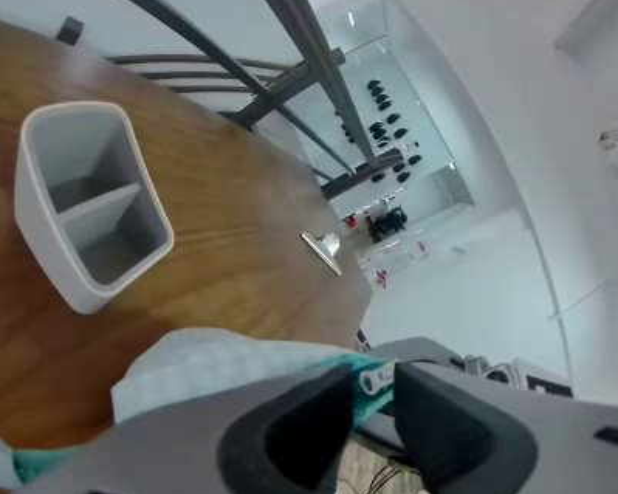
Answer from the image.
> Compare the depth of the point at [445, 295] and the point at [321, 36]; which is closer to the camera? Answer in a sentence.
The point at [321, 36] is nearer.
> depth from camera for the point at [515, 260]
Tell me briefly.
167 centimeters, roughly.
> How far does the point at [515, 260] sit from the point at [445, 295]? Tell me briefly.
About 79 centimeters apart.
